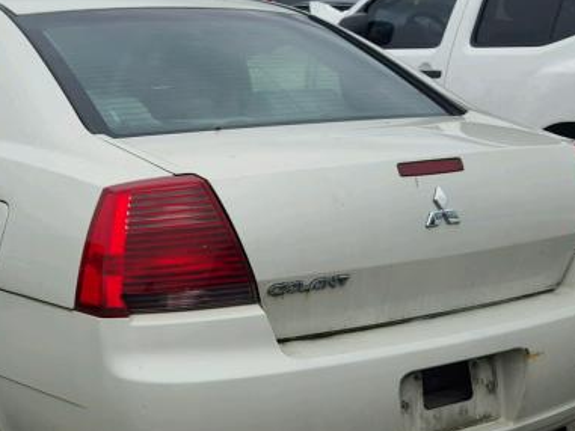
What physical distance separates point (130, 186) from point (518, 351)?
1050mm

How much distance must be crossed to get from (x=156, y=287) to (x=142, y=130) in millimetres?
580

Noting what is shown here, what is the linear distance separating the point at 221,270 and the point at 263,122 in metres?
0.71

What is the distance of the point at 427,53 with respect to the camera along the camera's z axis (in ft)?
18.7

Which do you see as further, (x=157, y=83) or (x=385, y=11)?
(x=385, y=11)

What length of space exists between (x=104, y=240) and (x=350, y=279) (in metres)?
0.58

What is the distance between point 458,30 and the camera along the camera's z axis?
219 inches

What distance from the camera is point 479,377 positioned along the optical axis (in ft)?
8.19

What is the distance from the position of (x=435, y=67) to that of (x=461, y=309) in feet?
10.8

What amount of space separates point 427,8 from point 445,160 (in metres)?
3.62

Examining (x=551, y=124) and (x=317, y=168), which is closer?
(x=317, y=168)

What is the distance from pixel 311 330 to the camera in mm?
2308

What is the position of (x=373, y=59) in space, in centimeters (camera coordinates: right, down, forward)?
(30, -54, 355)

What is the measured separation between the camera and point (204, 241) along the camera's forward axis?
2199 mm

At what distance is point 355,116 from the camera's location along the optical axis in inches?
117

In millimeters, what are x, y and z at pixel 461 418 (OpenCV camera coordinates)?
(423, 496, 2463)

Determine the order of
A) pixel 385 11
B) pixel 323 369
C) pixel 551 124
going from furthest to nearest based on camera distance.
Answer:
pixel 385 11 → pixel 551 124 → pixel 323 369

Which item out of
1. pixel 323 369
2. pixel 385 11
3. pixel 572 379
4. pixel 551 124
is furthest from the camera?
pixel 385 11

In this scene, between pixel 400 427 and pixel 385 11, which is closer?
pixel 400 427

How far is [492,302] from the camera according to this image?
2.60 meters

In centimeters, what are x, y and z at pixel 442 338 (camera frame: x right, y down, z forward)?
(37, 29, 241)

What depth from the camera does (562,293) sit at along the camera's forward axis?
272 centimetres

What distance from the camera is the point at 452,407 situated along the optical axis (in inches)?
96.1
